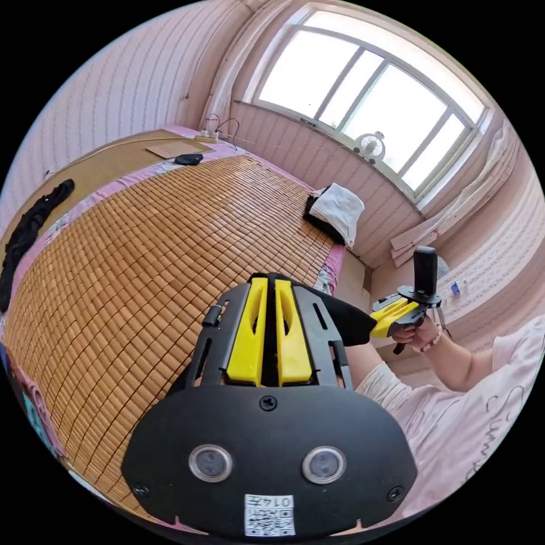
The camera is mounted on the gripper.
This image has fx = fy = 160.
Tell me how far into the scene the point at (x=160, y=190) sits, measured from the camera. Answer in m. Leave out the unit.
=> 0.463
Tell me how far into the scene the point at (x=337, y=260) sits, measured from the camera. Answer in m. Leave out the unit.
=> 0.620
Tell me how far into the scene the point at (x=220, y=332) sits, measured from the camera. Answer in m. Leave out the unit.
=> 0.076
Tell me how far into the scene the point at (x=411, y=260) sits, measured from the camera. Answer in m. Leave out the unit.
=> 1.208
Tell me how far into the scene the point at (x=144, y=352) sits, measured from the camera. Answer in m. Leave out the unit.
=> 0.229
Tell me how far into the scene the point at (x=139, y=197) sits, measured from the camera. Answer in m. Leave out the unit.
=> 0.407
